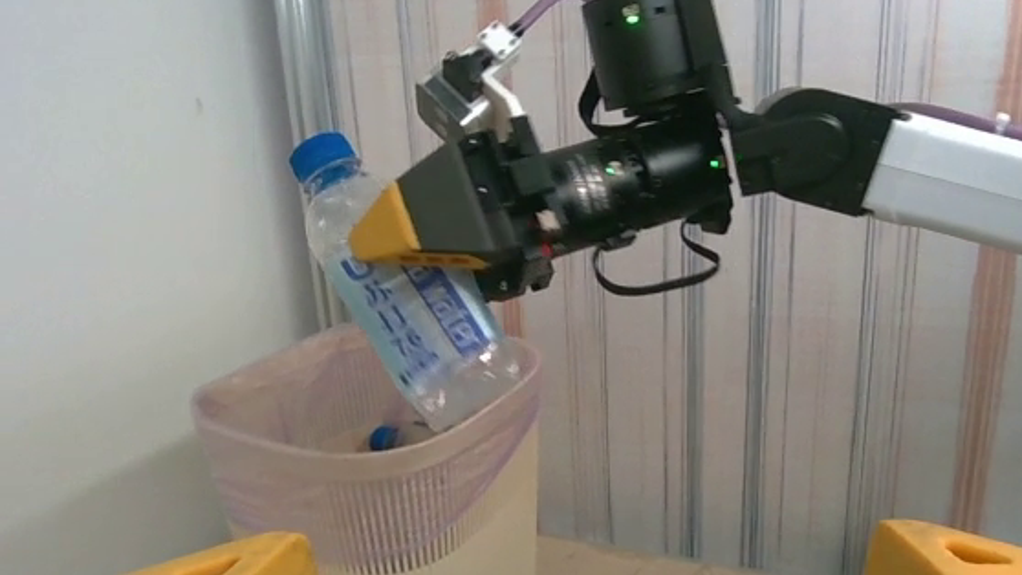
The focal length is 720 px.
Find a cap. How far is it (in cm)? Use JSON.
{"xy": [323, 149], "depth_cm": 36.5}
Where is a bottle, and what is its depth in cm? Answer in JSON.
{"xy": [433, 332], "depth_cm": 35.5}
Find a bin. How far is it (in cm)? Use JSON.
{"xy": [422, 530], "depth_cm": 49.9}
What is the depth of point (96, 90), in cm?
69.6
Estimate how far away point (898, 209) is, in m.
0.367
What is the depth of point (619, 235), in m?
0.381
